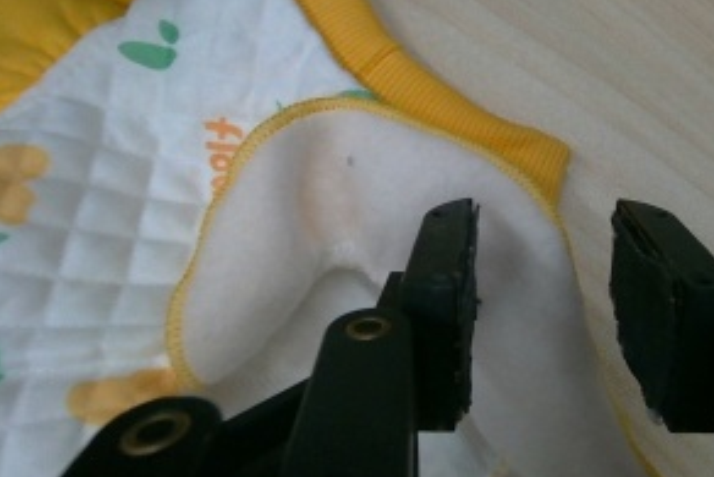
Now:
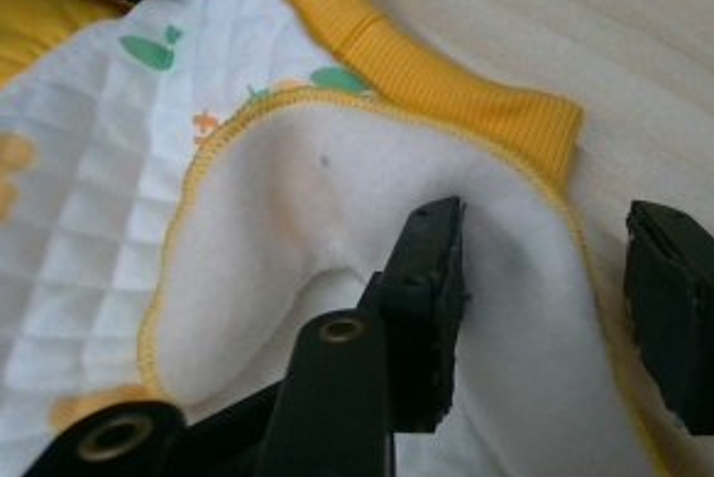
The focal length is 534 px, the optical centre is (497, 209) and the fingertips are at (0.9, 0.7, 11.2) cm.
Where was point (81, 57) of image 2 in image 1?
[87, 68]
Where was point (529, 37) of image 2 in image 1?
[508, 77]
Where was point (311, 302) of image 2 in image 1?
[320, 298]
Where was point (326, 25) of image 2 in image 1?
[347, 50]
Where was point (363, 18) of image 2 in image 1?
[382, 47]
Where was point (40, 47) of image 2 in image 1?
[45, 59]
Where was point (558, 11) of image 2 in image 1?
[535, 55]
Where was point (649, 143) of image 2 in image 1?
[605, 180]
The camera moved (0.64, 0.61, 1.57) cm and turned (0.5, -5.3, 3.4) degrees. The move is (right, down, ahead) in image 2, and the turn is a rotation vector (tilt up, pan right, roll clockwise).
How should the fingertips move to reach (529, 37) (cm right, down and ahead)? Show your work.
Same point in image 1: (508, 77)
Lens distortion: small
Without the rotation = (508, 77) rotated by (-0.5, 5.3, -3.4) degrees = (550, 79)
Disparity in y = 79 - 37 = 42 px
Pixels from centre = 79 - 209 = -130 px
Depth = (focal length * move down - pixels from centre * move ahead) / disparity = (534 * 0.61 - (-130) * 1.57) / 42 = (325.74 - (-204.1)) / 42 = 529.84 / 42 = 12.6 cm
Right of the camera = (x - centre x) * depth / focal length = (529 - 497) * 12.6 / 534 = 0.8 cm
Down from the camera = (y - centre y) * depth / focal length = (37 - 209) * 12.6 / 534 = -4.1 cm
From the fingertips = (right, down, depth) - fingertips = (0.8, -4.1, 12.6) - (0.9, 0.7, 11.2) = (-0.1, -4.8, 1.4) cm
Is that point where the fingertips would close? no
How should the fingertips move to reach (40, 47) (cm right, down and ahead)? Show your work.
Same point in image 1: (45, 59)
Lens distortion: small
Without the rotation = (45, 59) rotated by (-0.5, 5.3, -3.4) degrees = (117, 98)
Disparity in x = 117 - 40 = 77 px
Pixels from centre = 117 - 497 = -380 px
Depth = (focal length * move right - pixels from centre * move ahead) / disparity = (534 * 0.64 - (-380) * 1.57) / 77 = (341.76 - (-596.6)) / 77 = 938.36 / 77 = 12.2 cm
Right of the camera ≈ -10.6 cm
Down from the camera ≈ -3.7 cm
From the fingertips = (right, down, depth) - fingertips = (-10.6, -3.7, 12.2) - (0.9, 0.7, 11.2) = (-11.5, -4.4, 1.0) cm
Is that point where the fingertips would close? no
